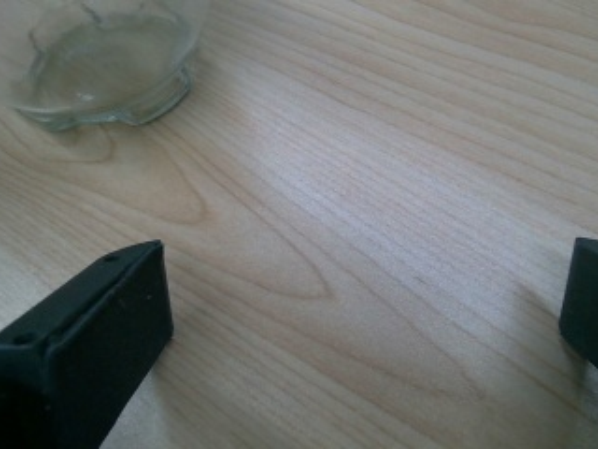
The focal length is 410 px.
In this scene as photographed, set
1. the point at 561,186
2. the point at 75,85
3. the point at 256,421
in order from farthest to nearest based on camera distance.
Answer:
the point at 75,85 → the point at 561,186 → the point at 256,421

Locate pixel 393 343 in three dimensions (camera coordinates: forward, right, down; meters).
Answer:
(0.094, 0.022, 0.028)

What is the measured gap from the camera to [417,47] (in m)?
0.138

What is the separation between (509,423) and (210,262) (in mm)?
79

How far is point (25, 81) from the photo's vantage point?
141 mm

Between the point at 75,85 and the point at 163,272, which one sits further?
the point at 75,85

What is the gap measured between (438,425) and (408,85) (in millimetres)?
100

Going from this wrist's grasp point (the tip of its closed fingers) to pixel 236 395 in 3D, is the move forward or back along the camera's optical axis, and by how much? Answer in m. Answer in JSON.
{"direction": "back", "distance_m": 0.020}

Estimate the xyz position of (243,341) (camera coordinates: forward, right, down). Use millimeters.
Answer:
(97, -13, 28)

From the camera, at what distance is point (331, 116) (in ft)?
0.414

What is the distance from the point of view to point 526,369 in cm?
8.9

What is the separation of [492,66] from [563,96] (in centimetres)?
2.5

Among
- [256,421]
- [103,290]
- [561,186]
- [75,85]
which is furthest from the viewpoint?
[75,85]

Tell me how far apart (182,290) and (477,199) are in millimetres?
82

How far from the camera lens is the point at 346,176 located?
11.6 centimetres

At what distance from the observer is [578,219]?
4.14 inches

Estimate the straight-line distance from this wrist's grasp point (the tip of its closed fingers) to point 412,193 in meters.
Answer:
0.021

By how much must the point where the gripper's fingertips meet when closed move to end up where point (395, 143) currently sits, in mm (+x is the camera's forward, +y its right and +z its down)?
(9, 12, -31)

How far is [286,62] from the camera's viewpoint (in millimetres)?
138

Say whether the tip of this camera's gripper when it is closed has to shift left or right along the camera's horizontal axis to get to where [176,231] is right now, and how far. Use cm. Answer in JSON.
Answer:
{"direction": "left", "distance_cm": 4.9}

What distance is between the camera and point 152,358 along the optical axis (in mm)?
79

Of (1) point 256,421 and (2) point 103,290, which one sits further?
(1) point 256,421

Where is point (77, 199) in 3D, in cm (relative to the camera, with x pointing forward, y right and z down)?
(11.8, -6.2, -0.7)

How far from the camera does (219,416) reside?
0.090 meters

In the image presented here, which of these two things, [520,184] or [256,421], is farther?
[520,184]

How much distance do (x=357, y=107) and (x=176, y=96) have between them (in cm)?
5.8

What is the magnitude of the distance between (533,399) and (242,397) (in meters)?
0.065
